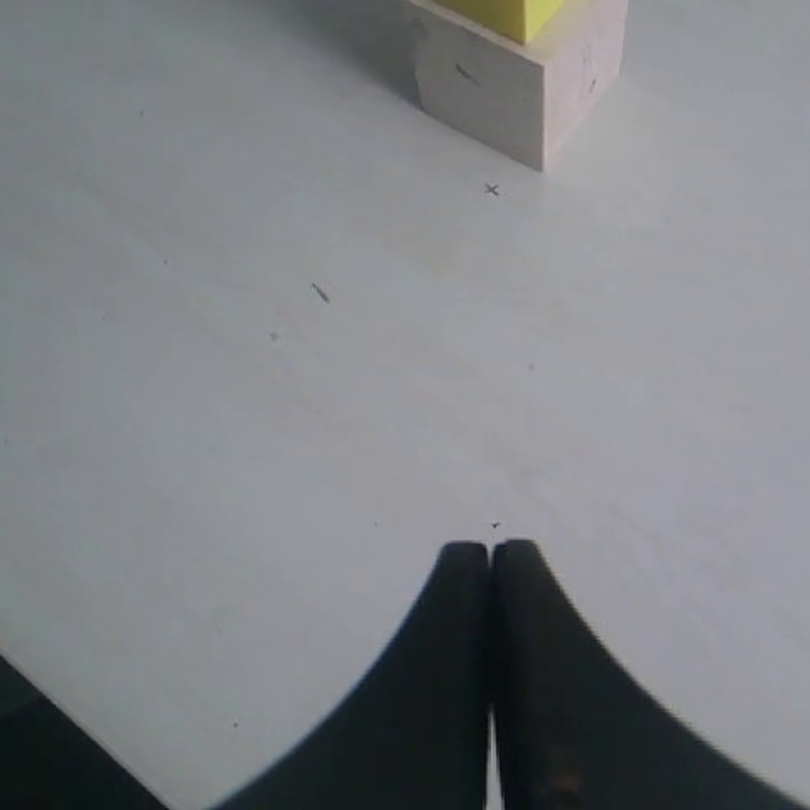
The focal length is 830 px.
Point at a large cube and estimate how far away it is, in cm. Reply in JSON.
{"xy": [517, 81], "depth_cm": 39.8}
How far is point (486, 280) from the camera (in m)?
0.43
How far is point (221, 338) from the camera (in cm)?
42.4
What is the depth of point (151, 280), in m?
0.44
